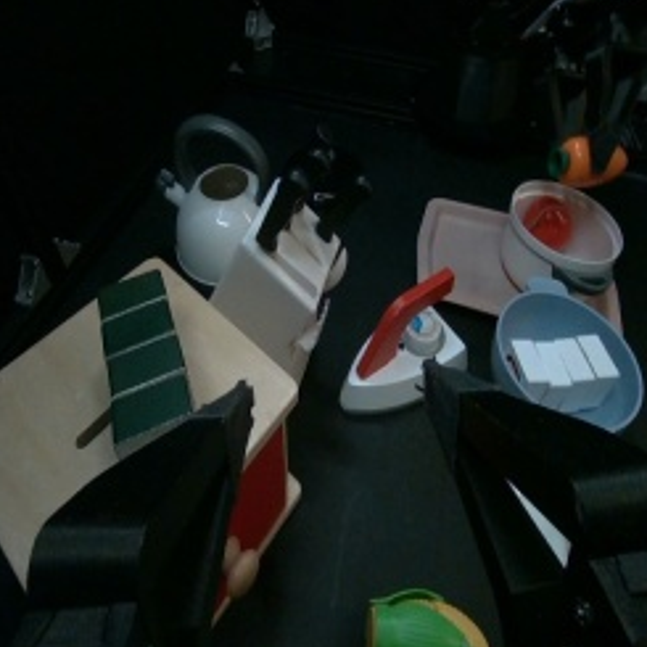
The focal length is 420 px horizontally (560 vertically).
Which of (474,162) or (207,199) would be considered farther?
(474,162)

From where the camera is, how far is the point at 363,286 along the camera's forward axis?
499 mm

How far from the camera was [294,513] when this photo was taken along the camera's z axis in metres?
0.349

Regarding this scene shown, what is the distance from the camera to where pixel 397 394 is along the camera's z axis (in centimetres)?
39.2

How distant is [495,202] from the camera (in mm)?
599

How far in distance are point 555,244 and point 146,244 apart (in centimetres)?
51.3

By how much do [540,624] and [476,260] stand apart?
488 millimetres

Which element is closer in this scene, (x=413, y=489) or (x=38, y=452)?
(x=38, y=452)

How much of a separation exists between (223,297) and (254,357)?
0.238ft

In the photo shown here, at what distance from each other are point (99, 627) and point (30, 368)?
25.9 centimetres

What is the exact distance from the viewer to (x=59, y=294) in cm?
47.0

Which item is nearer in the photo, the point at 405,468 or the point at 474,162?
the point at 405,468

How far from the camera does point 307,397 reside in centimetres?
41.2

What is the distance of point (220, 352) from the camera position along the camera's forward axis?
277 millimetres

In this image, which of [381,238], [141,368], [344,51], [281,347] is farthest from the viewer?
[344,51]

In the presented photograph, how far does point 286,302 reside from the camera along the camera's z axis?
0.314 m

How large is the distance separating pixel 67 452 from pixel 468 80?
646 mm

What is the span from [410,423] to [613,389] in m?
0.194

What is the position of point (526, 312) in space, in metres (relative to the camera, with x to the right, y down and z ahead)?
(0.212, -0.008, 0.426)

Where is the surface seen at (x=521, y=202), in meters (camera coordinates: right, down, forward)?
(0.249, -0.115, 0.514)

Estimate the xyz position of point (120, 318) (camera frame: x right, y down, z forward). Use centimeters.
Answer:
(-12.0, -0.2, 24.5)

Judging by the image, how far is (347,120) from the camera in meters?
0.709

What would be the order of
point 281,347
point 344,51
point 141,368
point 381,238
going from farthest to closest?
point 344,51 > point 381,238 > point 281,347 > point 141,368
